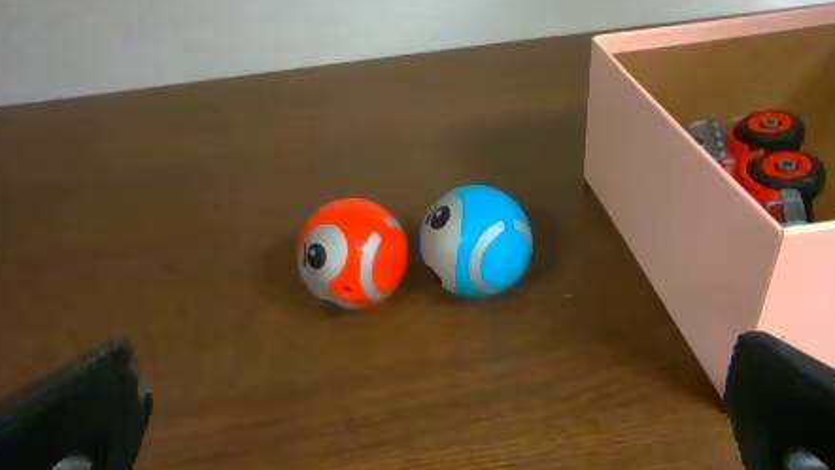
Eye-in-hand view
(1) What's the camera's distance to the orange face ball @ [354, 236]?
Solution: 30.4 cm
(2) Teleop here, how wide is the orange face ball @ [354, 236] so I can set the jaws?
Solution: 5.4 cm
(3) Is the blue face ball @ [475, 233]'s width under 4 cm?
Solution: No
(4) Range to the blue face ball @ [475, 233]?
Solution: 30.1 cm
